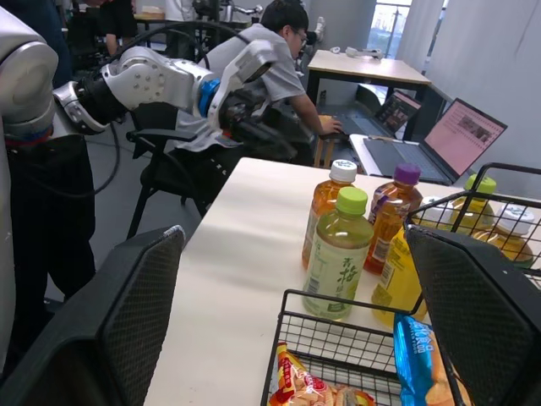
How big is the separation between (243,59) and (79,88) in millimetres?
203

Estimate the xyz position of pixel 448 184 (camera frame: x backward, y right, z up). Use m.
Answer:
(-1.038, 0.555, 0.062)

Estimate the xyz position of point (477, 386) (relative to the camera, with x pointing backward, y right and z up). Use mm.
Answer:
(-71, 45, -40)

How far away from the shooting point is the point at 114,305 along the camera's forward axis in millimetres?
60

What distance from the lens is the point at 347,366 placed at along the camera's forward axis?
327 mm

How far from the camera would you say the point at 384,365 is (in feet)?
1.094

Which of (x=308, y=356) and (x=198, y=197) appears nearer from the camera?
(x=308, y=356)

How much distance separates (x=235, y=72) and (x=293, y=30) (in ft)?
3.368

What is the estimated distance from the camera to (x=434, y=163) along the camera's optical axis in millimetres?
1167

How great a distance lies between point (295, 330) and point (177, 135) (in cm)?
81.3

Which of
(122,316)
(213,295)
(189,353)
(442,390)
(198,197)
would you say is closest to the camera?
(122,316)

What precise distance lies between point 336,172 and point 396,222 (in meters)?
0.101

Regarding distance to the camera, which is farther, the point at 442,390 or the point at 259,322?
the point at 259,322

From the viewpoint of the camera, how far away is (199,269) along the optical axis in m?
0.437

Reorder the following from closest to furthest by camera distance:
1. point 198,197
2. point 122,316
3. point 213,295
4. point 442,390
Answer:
point 122,316, point 442,390, point 213,295, point 198,197

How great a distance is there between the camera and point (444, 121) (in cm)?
120.8

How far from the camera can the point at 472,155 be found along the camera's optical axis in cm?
102.4

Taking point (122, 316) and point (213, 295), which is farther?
point (213, 295)

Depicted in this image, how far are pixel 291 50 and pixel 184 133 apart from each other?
0.571m

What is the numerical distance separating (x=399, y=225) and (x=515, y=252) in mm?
121

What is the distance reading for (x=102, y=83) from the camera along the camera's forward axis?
15.17 inches

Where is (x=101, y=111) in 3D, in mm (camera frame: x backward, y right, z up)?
(-398, -208, 113)

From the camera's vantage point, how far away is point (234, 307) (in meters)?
0.388
